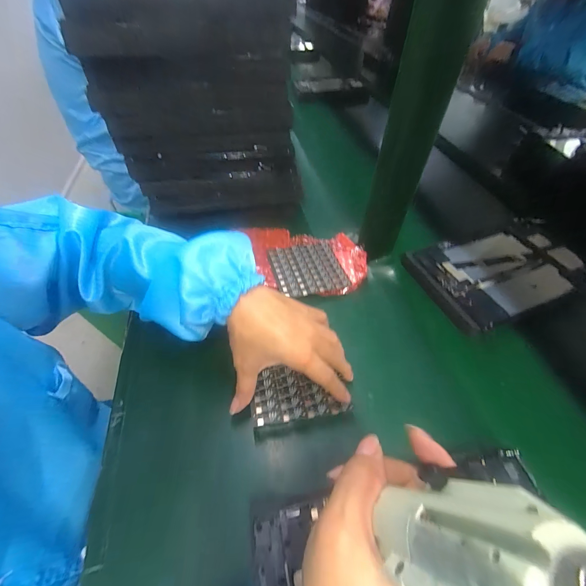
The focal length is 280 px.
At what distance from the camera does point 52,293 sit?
27.4cm

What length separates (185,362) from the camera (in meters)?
0.328

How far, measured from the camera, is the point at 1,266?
0.701ft

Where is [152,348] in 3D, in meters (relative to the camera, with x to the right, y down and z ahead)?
(-0.164, 0.065, 0.324)

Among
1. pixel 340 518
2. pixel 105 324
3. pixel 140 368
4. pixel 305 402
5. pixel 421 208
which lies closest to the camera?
pixel 340 518

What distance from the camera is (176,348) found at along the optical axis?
0.329 meters

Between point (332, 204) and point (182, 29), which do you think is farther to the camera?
point (332, 204)

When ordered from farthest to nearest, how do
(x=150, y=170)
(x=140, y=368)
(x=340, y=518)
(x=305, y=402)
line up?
(x=150, y=170) → (x=140, y=368) → (x=305, y=402) → (x=340, y=518)

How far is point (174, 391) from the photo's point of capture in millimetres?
315

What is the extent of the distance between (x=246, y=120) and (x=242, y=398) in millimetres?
360

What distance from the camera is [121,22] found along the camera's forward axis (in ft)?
0.947

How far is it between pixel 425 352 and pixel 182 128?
1.417 feet

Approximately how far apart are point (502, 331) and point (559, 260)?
0.594ft

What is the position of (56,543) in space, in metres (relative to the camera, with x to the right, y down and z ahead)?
(-0.188, 0.199, 0.220)

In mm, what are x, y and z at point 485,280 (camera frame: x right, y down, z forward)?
(269, -18, 393)

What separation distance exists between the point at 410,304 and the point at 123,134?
1.442 feet

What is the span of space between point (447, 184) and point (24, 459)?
78.3 centimetres

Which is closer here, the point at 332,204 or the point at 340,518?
the point at 340,518

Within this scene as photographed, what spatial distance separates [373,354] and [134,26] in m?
0.454

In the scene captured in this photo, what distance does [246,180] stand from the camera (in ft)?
1.404

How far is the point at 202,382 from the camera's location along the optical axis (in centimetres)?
32.4

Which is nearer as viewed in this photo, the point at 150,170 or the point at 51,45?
the point at 150,170

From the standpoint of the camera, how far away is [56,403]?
245mm
